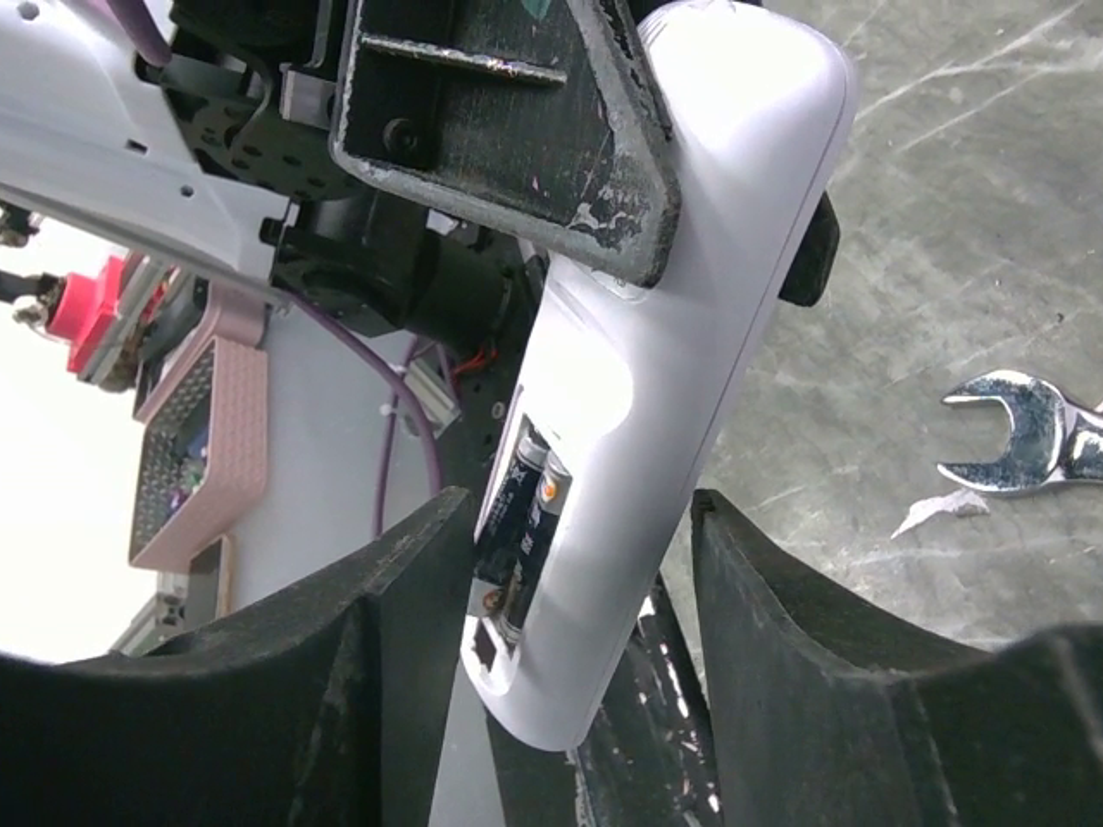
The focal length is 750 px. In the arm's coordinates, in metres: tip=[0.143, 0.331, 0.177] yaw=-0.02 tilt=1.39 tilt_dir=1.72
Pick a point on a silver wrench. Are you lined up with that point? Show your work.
Silver wrench: pixel (1074, 447)
Spot straight below the gripper: (579, 503)
Gap right in the image: about 0.063 m
Gap up in the image: about 0.046 m
Image right, in the arm's axes = (cos(yaw), sin(yaw)) = (cos(-0.02), sin(-0.02)) = (1.000, -0.020)
Image up, in the arm's axes = (-sin(yaw), cos(yaw)) = (0.020, 1.000)
Move = gap right * image right + gap up * image up = 0.063 * (1.000, -0.020) + 0.046 * (0.020, 1.000) = (0.064, 0.045) m
Target = tip + move = (0.143, 0.331) + (0.064, 0.045) = (0.207, 0.376) m
Distance to move = sqrt(0.064^2 + 0.045^2) = 0.078 m
Lined up (within 0.02 m)? 0.078 >= 0.02, so no
